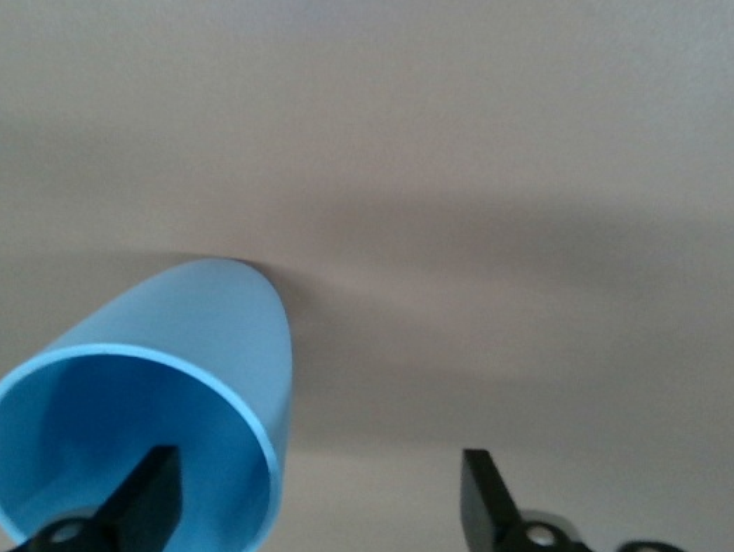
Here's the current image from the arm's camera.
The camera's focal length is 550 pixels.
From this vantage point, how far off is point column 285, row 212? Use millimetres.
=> About 223 mm
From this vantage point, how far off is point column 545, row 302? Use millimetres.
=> About 240 mm
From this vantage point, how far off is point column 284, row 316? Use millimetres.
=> About 225 mm
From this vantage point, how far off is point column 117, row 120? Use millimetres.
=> About 209 mm
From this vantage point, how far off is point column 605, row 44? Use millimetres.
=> About 204 mm
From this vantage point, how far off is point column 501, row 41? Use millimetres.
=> About 203 mm
